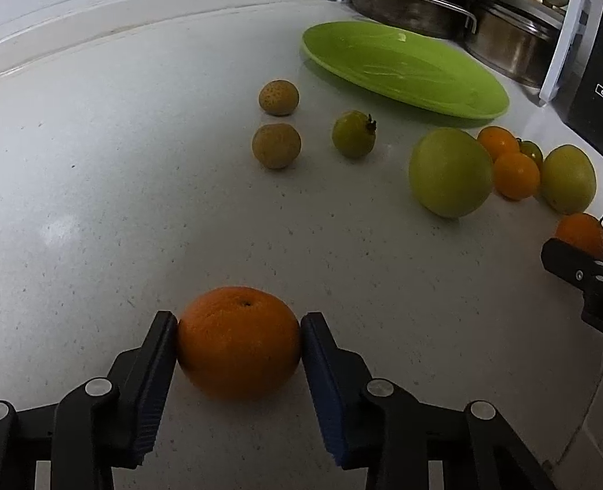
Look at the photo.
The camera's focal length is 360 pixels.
Q: what depth is pixel 3,446 at
No need to be exact.
A: It's 0.04 m away.
Q: What's the spatial distance between pixel 485,396 and pixel 178,67? No need to be exact.
A: I'd say 0.34 m.
Q: How far does the camera sit from pixel 386,265? No need to be exact.
A: I'd estimate 0.17 m.
Q: With pixel 339,319 as zero, what's the depth of pixel 182,40? No need to be exact.
A: 0.19 m farther.
Q: Depth estimate for pixel 178,67, please. No need to be exact.
A: Its depth is about 0.29 m.
Q: In this picture, how far from the camera is pixel 485,396? No need to be exact.
A: It's about 0.13 m away.
Q: How far are pixel 182,40 and pixel 339,319 from each other? No need to be exact.
A: It comes to 0.35 m.
